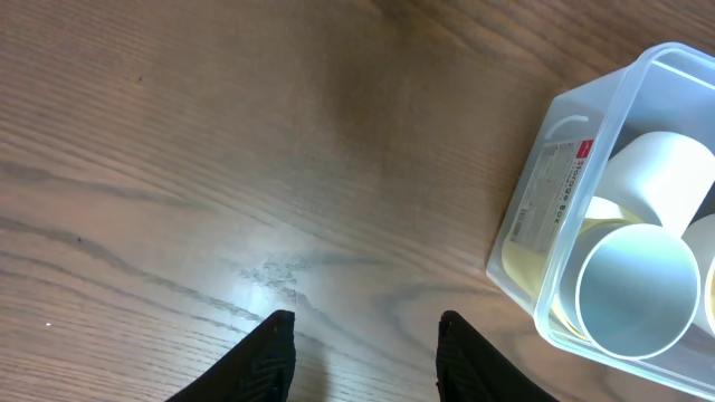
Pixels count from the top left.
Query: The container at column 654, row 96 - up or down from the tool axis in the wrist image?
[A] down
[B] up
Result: B
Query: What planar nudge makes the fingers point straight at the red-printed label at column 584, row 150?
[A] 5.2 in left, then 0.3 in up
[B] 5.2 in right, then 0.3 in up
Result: B
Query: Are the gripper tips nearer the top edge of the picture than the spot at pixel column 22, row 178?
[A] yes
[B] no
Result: B
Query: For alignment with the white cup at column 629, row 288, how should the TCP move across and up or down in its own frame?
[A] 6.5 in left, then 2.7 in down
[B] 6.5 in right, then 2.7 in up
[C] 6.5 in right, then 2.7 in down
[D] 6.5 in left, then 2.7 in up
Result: C
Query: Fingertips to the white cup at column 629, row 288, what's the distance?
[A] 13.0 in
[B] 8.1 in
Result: B
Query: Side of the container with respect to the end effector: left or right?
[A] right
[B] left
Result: A
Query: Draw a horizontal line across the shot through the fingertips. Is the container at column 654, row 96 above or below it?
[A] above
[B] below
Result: A
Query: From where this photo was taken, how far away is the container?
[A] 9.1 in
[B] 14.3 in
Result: A
